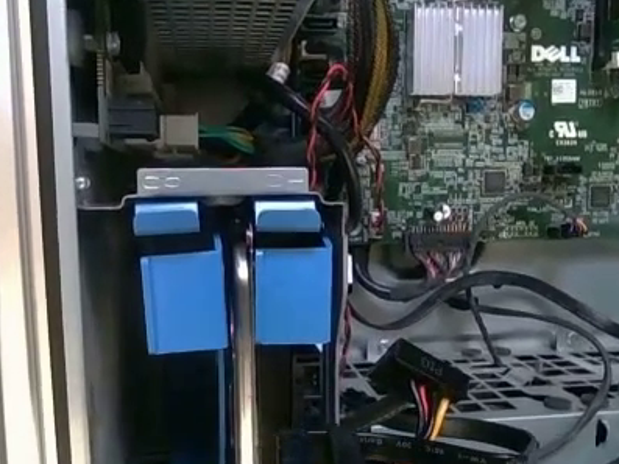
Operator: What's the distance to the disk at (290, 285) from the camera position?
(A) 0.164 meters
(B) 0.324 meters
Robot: (A)
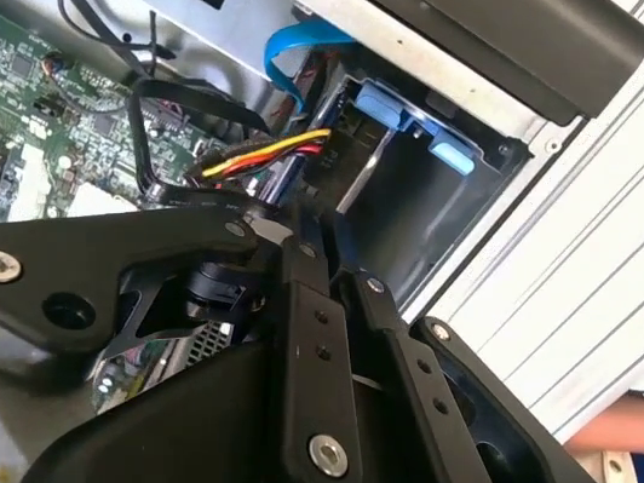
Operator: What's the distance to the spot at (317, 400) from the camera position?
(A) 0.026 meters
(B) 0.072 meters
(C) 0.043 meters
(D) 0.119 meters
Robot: (B)
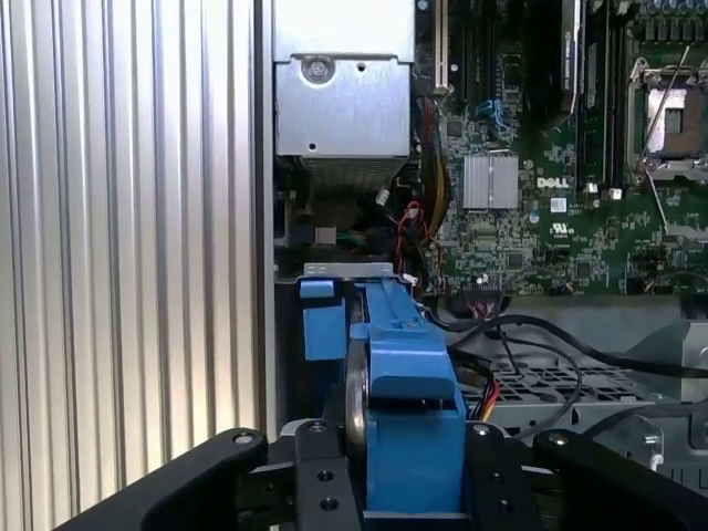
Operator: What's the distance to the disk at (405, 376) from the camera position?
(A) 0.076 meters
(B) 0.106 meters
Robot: (B)
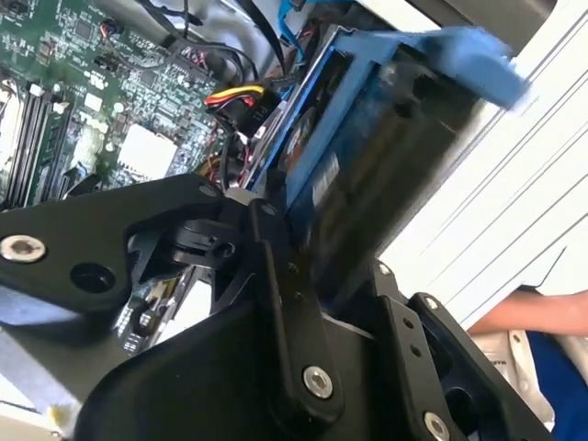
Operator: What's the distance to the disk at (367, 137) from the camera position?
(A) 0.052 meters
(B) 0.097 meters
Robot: (B)
